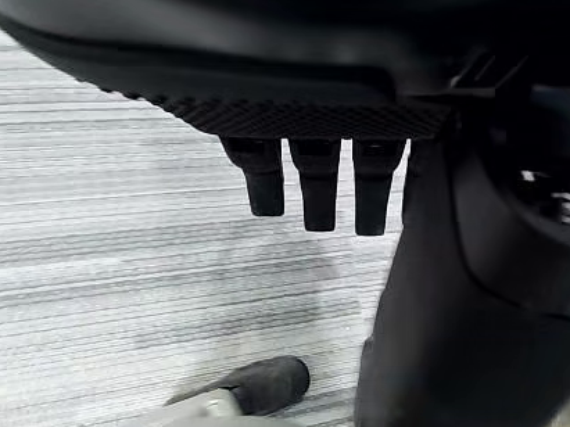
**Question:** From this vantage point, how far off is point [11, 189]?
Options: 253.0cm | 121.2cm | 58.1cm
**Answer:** 58.1cm

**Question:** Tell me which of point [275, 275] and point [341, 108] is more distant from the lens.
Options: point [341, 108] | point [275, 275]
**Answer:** point [275, 275]

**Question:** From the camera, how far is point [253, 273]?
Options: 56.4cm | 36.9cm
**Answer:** 56.4cm

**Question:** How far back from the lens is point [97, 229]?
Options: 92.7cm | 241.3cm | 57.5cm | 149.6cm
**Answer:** 57.5cm

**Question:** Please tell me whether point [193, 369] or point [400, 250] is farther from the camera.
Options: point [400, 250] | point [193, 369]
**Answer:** point [193, 369]

